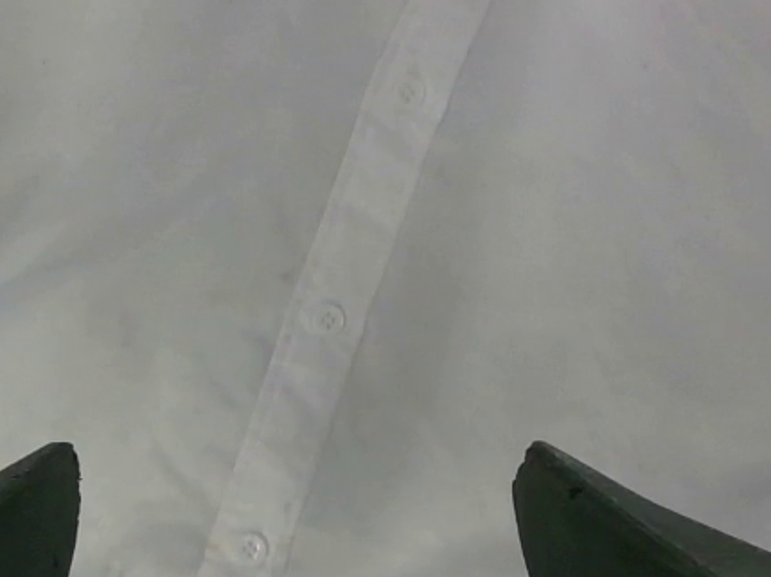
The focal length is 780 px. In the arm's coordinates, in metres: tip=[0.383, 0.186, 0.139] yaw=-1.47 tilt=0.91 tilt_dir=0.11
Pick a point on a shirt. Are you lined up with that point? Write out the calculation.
Shirt: at (293, 214)
Going straight down, the gripper lands at: (301, 425)
Error right in the image ≈ -0.003 m
Error up in the image ≈ 0.072 m
Image right, in the arm's axes = (cos(yaw), sin(yaw)) = (cos(-1.47), sin(-1.47)) = (0.101, -0.995)
Image up, in the arm's axes = (-sin(yaw), cos(yaw)) = (0.995, 0.101)
Move = error right × image right + error up × image up = -0.003 × (0.101, -0.995) + 0.072 × (0.995, 0.101) = (0.071, 0.010) m
New position = tip + move = (0.383, 0.186) + (0.071, 0.010) = (0.454, 0.196) m
Length of the move = √(0.071² + 0.010²) = 0.072 m
Lined up (within 0.02 m)? 0.072 ≥ 0.02, so no
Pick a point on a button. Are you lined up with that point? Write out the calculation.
Button: at (326, 320)
Going straight down, the gripper lands at: (301, 425)
Error right in the image ≈ 0.009 m
Error up in the image ≈ 0.036 m
Image right, in the arm's axes = (cos(yaw), sin(yaw)) = (cos(-1.47), sin(-1.47)) = (0.101, -0.995)
Image up, in the arm's axes = (-sin(yaw), cos(yaw)) = (0.995, 0.101)
Move = error right × image right + error up × image up = 0.009 × (0.101, -0.995) + 0.036 × (0.995, 0.101) = (0.037, -0.005) m
New position = tip + move = (0.383, 0.186) + (0.037, -0.005) = (0.420, 0.181) m
Length of the move = √(0.037² + (-0.005)²) = 0.037 m
Lined up (within 0.02 m)? 0.037 ≥ 0.02, so no
